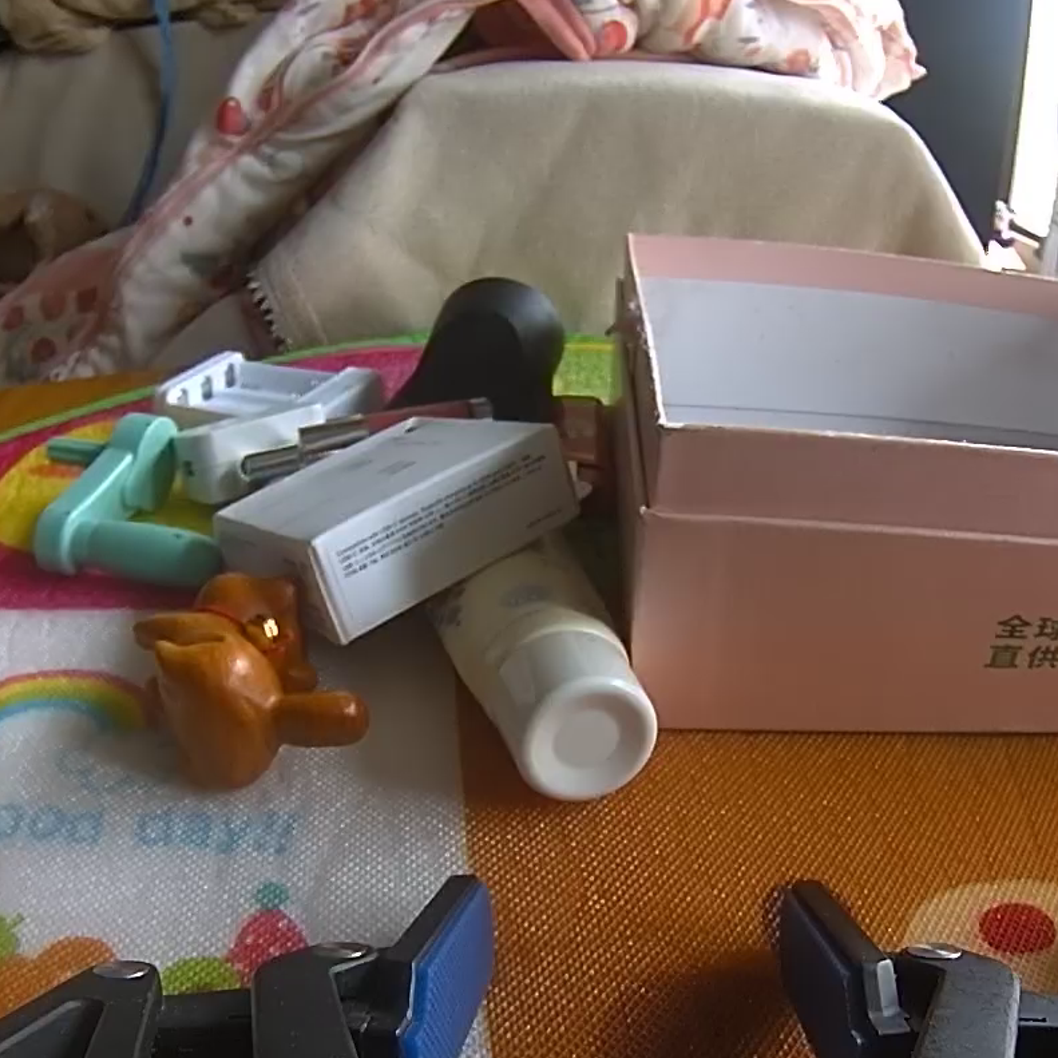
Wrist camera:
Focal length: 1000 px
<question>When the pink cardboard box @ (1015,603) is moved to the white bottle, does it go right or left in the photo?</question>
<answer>left</answer>
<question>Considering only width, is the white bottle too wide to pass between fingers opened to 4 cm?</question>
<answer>no</answer>
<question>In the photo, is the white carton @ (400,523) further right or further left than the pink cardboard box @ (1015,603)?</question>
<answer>left</answer>
